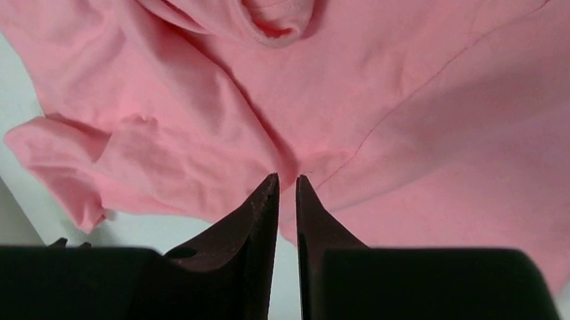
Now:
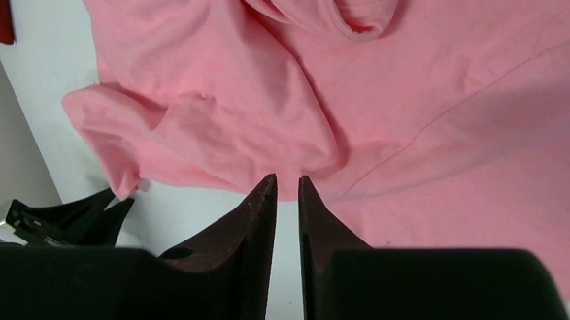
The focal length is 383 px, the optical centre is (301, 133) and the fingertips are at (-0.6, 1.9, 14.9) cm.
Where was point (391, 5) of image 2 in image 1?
[307, 1]
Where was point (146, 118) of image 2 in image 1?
[88, 150]
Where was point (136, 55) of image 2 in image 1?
[65, 84]
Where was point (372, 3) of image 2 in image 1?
[284, 2]
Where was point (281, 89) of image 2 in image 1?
[213, 106]
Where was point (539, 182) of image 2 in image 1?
[499, 184]
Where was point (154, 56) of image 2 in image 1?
[84, 83]
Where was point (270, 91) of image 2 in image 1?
[202, 109]
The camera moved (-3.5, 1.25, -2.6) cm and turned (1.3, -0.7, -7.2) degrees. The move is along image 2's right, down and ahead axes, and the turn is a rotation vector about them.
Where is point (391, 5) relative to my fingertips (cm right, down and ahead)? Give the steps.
Same point in image 1: (307, 1)
Lens distortion: small
With the camera's turn undone = (307, 1) rotated by (-1.3, 0.7, 7.2) degrees = (327, 13)
Parallax in x = 327 - 391 = -64 px
Pixels from centre = 327 - 301 = 26 px
Depth = (focal length · move right - pixels from centre · move ahead) / parallax = (383 · (-3.5) - 26 · (-2.6)) / (-64) = (-1340.5 - (-67.6)) / (-64) = -1272.9 / (-64) = 19.9 cm
Right of the camera = (x - centre x) · depth / focal length = (391 - 301) · 19.9 / 383 = 4.7 cm
Down from the camera = (y - centre y) · depth / focal length = (5 - 133) · 19.9 / 383 = -6.7 cm
Offset = (right, down, depth) - fingertips = (4.7, -6.7, 19.9) - (-0.6, 1.9, 14.9) = (5.3, -8.6, 5.0) cm
Between the fingers? no
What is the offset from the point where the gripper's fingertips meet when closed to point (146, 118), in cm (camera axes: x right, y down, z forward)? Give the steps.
Same point in image 1: (88, 150)
Lens distortion: small
With the camera's turn undone = (88, 150) rotated by (-1.3, 0.7, 7.2) degrees = (93, 132)
Parallax in x = 93 - 146 = -53 px
Pixels from centre = 93 - 301 = -208 px
Depth = (focal length · move right - pixels from centre · move ahead) / parallax = (383 · (-3.5) - (-208) · (-2.6)) / (-53) = (-1340.5 - 540.8) / (-53) = -1881.3 / (-53) = 35.5 cm
Right of the camera ≈ -14.6 cm
Down from the camera ≈ -1.4 cm
Offset = (right, down, depth) - fingertips = (-14.6, -1.4, 35.5) - (-0.6, 1.9, 14.9) = (-14.0, -3.3, 20.6) cm
Between the fingers? no
